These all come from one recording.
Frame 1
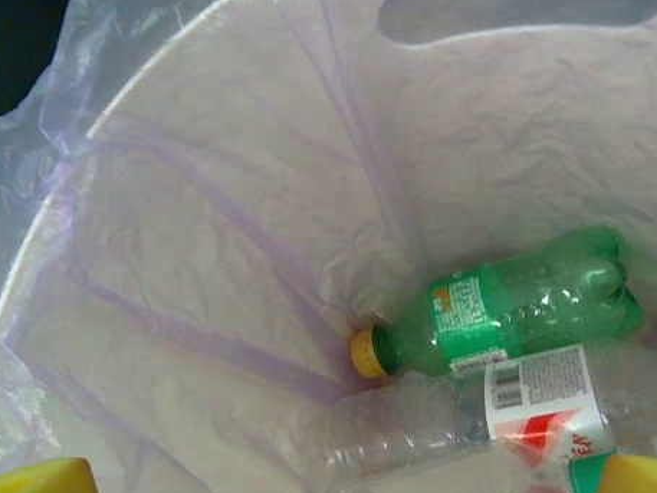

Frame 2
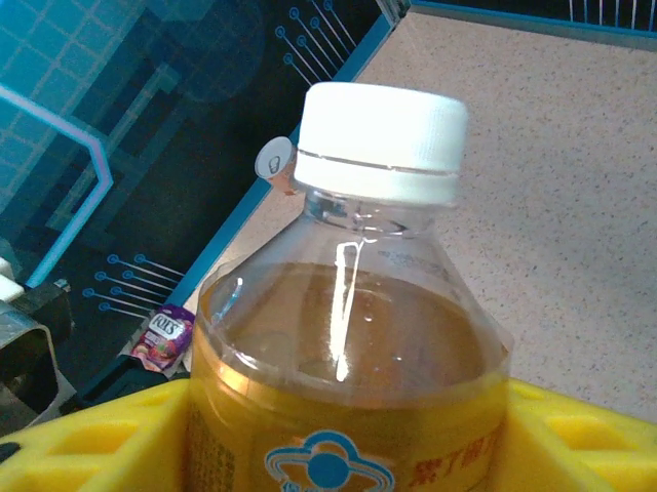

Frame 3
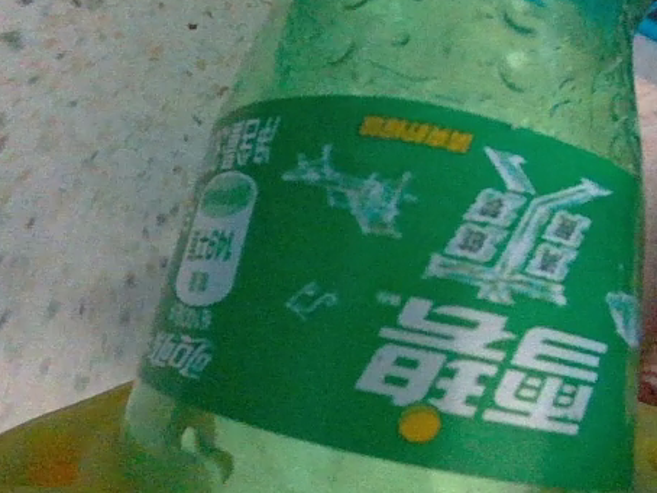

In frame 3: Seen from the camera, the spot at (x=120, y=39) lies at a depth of 13.3cm.
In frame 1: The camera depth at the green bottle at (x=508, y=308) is 29.1cm.
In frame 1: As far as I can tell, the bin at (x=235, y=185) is 23.7cm from the camera.
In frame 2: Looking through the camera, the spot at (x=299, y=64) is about 68.7cm away.
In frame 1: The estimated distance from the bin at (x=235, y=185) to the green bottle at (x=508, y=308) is 15.4cm.
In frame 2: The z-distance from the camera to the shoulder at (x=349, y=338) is 6.7cm.
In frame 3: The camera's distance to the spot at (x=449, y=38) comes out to 6.3cm.
